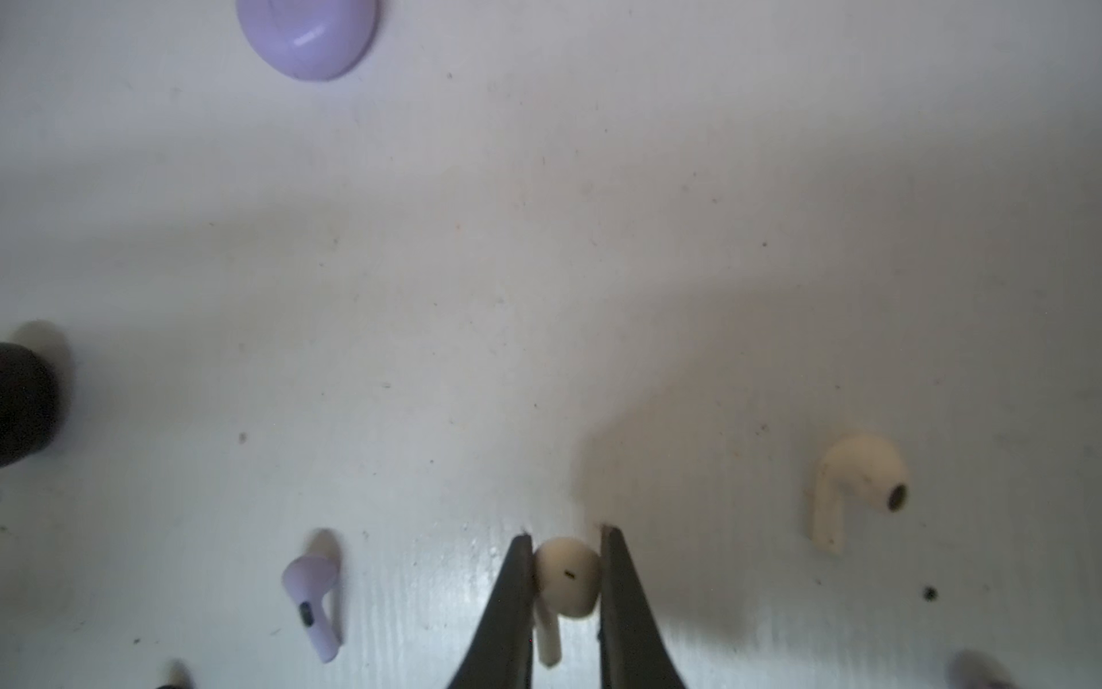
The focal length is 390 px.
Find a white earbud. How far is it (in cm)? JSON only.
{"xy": [862, 467], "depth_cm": 9.5}
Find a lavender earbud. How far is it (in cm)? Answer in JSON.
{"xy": [311, 572], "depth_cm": 12.4}
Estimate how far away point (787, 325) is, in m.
0.110
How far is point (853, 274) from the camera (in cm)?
10.7
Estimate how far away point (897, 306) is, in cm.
10.5
